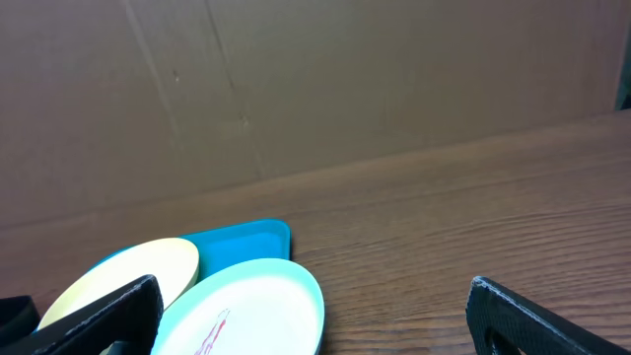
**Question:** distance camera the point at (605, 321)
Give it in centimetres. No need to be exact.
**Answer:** 25 centimetres

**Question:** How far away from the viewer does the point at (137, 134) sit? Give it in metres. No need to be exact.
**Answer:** 0.62 metres

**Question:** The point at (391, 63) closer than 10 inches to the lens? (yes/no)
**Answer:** no

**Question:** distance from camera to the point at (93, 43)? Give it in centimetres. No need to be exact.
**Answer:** 55 centimetres

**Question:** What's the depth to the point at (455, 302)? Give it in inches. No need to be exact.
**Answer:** 11 inches

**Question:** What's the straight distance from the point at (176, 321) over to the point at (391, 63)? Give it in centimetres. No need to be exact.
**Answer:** 49 centimetres

